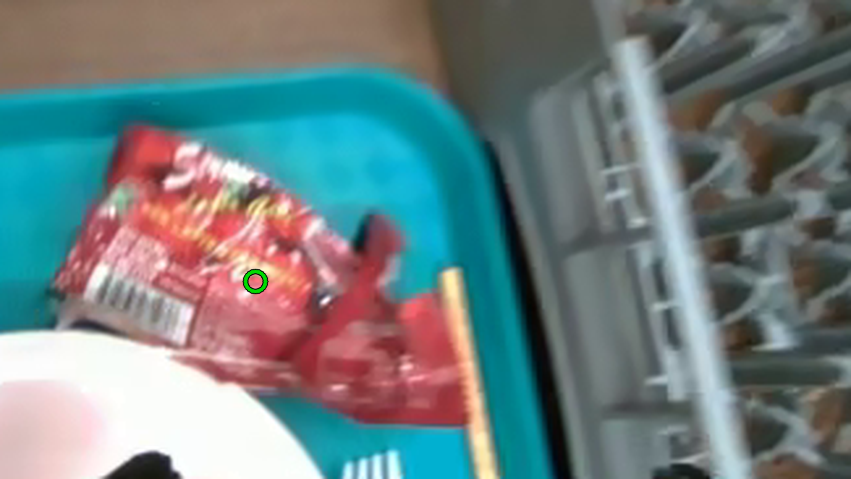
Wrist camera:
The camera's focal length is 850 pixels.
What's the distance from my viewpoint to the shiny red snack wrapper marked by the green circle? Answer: 27.3 centimetres
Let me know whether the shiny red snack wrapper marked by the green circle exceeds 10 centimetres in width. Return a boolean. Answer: false
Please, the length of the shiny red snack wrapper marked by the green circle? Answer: 11.8 centimetres
